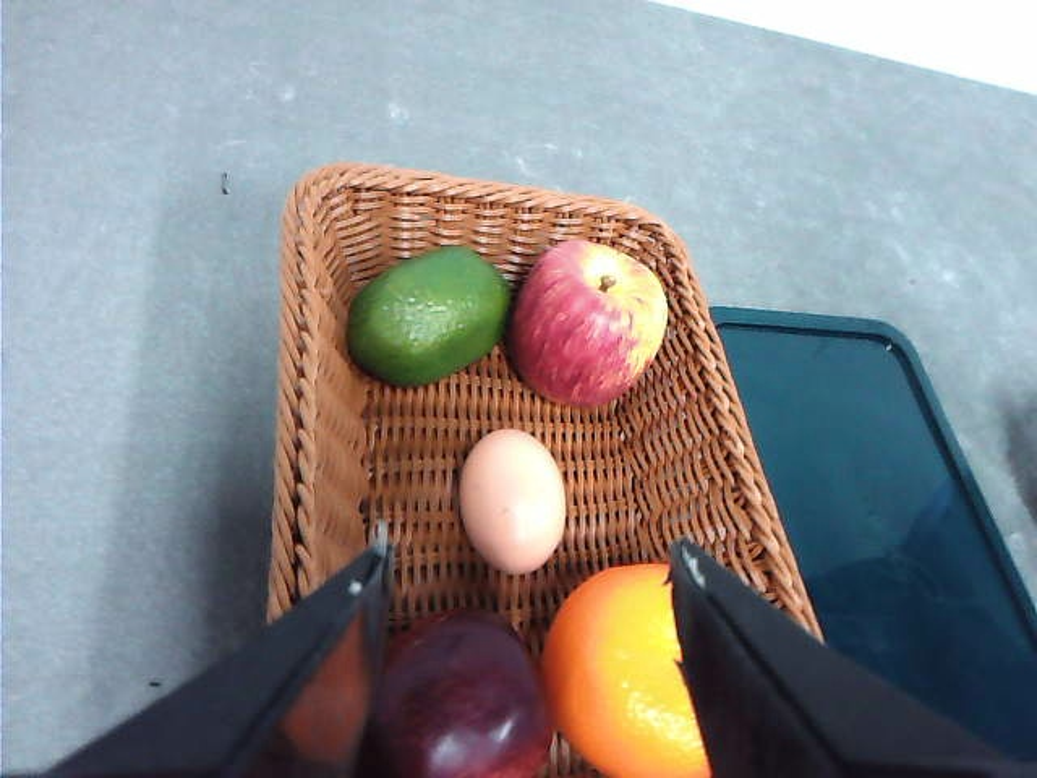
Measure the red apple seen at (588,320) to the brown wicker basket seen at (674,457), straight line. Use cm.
My estimate is 7.9cm.
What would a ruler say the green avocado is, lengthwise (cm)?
7.5cm end to end.
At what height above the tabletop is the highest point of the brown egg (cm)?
It reaches 5.0cm.
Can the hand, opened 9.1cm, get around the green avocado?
yes
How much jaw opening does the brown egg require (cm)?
The brown egg: about 4.2cm.
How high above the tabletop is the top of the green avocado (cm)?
Its top is 6.8cm up.
